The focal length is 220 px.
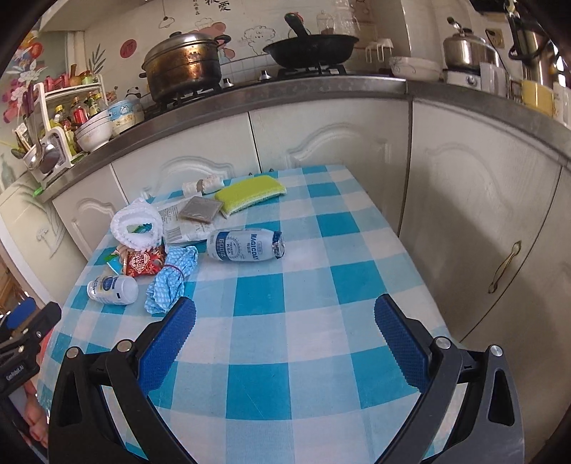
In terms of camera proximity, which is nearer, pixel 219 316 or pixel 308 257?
pixel 219 316

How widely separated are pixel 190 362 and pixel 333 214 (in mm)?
287

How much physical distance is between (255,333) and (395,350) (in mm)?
154

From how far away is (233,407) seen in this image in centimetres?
14.3

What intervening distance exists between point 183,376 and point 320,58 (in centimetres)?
76.4

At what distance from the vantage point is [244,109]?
0.424m

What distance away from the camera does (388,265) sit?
0.807 feet

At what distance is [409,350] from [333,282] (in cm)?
17.2

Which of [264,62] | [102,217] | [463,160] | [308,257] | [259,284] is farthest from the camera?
[264,62]

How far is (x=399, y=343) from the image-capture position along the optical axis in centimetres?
7.8

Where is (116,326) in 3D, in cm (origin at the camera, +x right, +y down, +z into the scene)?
(-23.1, 12.2, 21.2)

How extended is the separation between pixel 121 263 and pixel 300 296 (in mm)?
297

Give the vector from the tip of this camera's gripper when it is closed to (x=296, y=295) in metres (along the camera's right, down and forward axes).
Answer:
(0.009, 0.028, 0.106)

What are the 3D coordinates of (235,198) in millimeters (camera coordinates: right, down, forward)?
(-95, -69, 388)

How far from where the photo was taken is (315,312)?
0.215 m

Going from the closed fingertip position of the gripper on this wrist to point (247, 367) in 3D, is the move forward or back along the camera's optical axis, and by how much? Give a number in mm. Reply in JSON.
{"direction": "forward", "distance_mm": 46}

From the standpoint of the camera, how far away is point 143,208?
0.276 metres

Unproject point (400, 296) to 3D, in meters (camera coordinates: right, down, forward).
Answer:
(0.123, 0.065, 0.210)

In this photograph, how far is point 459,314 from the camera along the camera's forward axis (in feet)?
1.264

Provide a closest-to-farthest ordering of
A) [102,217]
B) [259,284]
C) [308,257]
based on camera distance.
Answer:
[259,284]
[308,257]
[102,217]

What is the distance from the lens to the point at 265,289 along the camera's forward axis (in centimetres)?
24.7

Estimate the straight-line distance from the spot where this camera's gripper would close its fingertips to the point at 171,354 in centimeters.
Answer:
7.6

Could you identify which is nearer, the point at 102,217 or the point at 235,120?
the point at 235,120

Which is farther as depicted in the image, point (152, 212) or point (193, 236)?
point (193, 236)

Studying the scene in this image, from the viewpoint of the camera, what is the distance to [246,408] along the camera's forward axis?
0.143m

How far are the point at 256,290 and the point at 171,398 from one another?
0.516 ft

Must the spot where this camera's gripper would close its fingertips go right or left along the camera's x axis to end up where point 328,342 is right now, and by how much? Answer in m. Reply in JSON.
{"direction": "right", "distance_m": 0.038}
